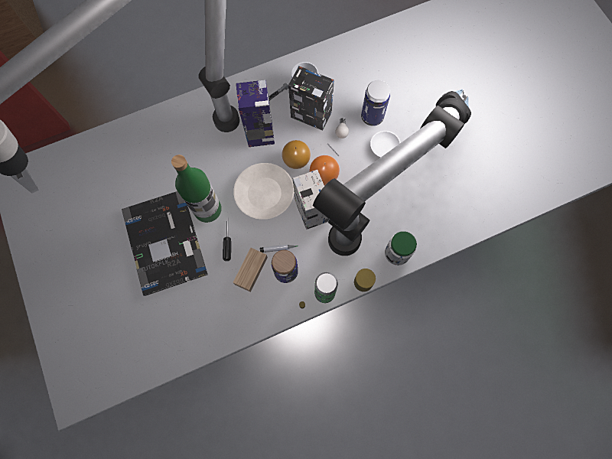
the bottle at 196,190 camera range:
4 feet
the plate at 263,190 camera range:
4 feet
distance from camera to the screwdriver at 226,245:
4 feet
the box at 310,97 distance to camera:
4 feet
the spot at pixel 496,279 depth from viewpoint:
7 feet
